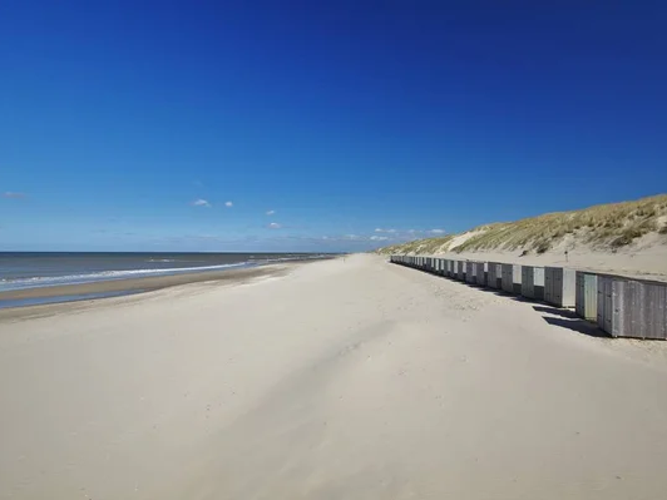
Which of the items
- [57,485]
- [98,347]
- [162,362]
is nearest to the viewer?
[57,485]

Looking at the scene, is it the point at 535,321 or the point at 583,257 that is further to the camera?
the point at 583,257

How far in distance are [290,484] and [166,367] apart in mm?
4025

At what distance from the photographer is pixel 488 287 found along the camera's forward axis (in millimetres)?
17577

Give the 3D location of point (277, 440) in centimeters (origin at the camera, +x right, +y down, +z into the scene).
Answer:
(-57, 198, 415)

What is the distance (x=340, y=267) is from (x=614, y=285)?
36.2 m

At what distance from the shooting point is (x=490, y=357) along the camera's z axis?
6.50 metres

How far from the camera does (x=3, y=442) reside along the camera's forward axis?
4386mm

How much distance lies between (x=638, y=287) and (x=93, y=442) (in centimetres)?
886

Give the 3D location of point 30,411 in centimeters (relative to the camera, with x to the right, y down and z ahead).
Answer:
(-380, 204, 516)

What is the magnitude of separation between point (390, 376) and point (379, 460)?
7.20ft

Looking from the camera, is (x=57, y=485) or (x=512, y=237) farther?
(x=512, y=237)

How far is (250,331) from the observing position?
9244mm

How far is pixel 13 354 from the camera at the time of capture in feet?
26.6

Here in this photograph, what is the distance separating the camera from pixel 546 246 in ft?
91.9

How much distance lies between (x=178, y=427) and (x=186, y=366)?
2.27 m

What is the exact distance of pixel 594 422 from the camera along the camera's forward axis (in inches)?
163

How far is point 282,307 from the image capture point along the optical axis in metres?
12.8

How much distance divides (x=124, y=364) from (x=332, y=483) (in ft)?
16.7

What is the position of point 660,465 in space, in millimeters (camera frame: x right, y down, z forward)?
(2877, 1900, 3372)

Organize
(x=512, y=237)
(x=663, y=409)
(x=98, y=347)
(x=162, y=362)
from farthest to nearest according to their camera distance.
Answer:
(x=512, y=237) > (x=98, y=347) > (x=162, y=362) > (x=663, y=409)

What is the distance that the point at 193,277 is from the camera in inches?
1264

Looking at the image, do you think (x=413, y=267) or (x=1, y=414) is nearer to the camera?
(x=1, y=414)
